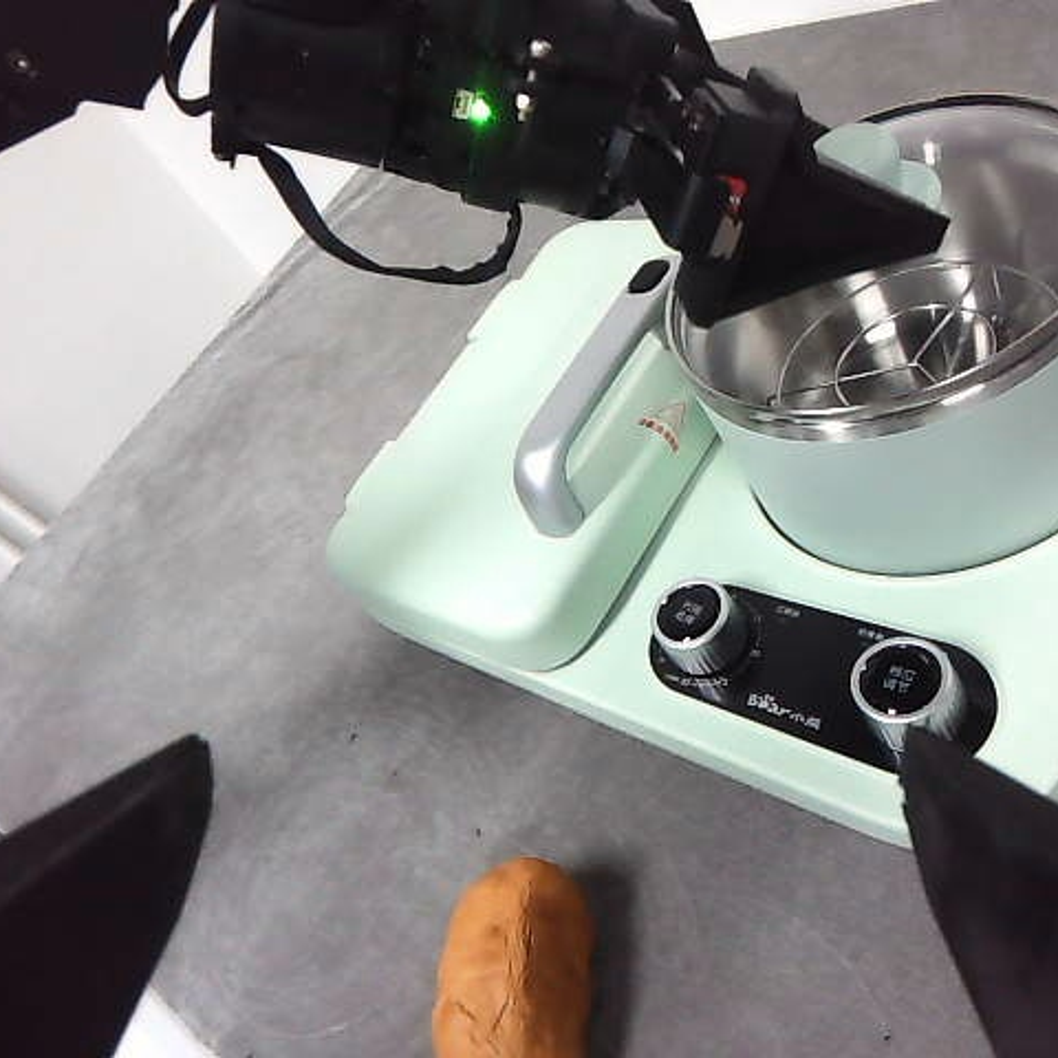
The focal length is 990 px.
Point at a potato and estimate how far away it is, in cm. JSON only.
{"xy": [516, 964], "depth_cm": 36.0}
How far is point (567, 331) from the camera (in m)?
0.508
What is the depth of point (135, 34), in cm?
27.3
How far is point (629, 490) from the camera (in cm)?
42.4
